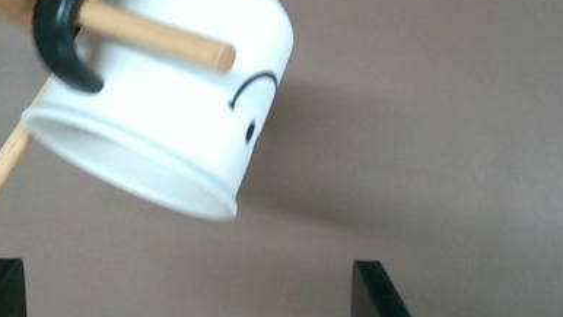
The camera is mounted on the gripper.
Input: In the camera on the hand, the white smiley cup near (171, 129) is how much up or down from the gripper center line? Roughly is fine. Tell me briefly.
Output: 4 centimetres up in the tool frame.
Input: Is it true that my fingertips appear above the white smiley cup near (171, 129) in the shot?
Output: No.
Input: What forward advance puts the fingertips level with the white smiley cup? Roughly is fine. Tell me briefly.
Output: Around 4 centimetres to go.
